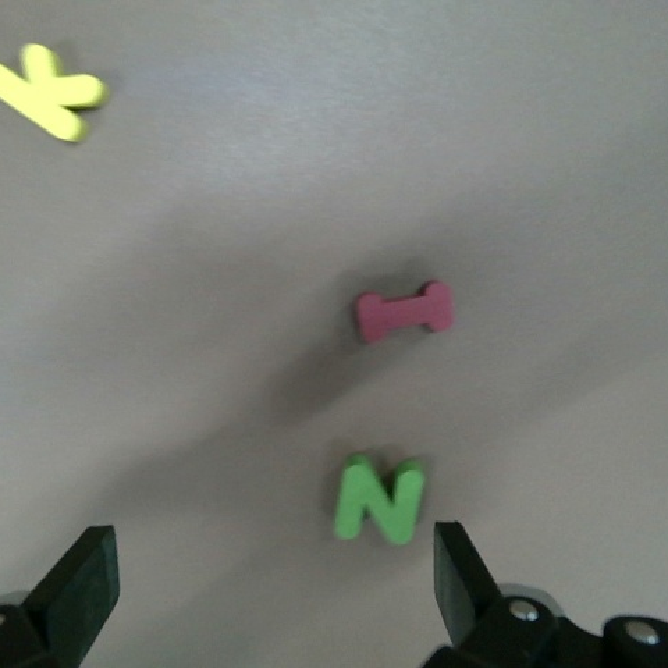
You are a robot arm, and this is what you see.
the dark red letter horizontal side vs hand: right
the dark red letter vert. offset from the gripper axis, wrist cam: 2.6 inches up
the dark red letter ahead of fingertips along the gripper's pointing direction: 1.1 inches
